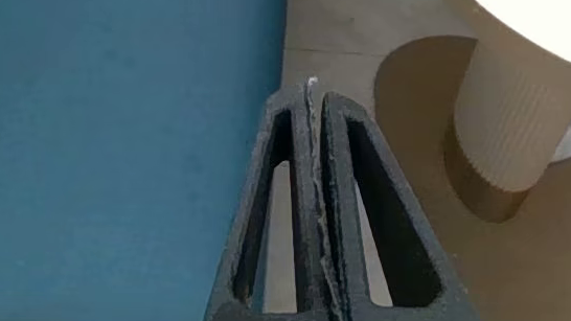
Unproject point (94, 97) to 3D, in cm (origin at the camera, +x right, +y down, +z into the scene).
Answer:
(-20.3, -6.8, 72.1)

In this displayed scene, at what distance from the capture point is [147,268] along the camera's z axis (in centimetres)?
58.9

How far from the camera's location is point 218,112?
720 mm

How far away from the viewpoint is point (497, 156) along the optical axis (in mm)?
1178

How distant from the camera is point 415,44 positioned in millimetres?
1622

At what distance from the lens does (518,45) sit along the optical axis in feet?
1.267

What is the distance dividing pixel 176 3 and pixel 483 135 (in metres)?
0.600

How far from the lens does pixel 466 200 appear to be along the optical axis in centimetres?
130.7

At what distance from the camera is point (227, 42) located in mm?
794

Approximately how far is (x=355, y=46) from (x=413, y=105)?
0.230 m

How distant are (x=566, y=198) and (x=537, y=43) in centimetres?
107.0

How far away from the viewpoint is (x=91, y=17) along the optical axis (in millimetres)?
811

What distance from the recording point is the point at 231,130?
0.706 metres

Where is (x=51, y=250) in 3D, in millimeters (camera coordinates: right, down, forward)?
(-204, 78, 592)

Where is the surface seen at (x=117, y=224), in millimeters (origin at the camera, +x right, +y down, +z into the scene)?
(-151, 57, 616)
